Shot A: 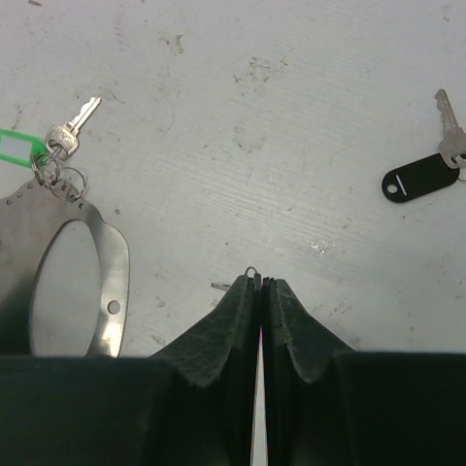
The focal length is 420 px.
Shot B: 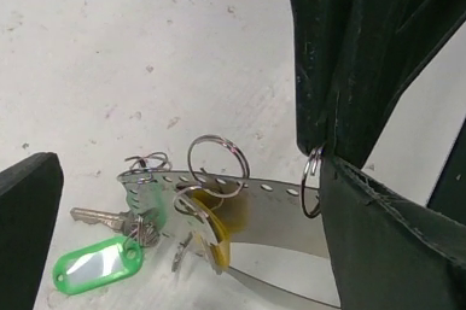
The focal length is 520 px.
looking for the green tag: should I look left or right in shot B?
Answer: left
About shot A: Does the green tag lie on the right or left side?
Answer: left
